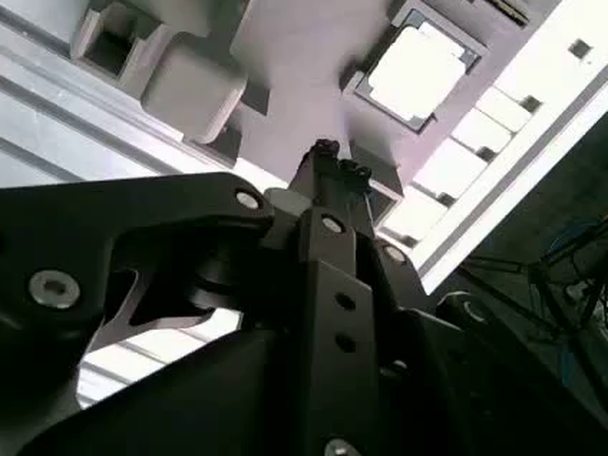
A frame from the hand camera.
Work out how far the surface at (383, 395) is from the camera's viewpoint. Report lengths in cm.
8.4 cm from the camera.
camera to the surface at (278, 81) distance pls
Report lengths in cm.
I'd say 33.3 cm.
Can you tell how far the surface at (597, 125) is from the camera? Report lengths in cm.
I'd estimate 125.7 cm.
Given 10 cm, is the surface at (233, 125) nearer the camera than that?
Nope.
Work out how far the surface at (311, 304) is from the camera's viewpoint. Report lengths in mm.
Its depth is about 88 mm.
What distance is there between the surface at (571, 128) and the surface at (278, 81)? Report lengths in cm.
approx 18.4 cm
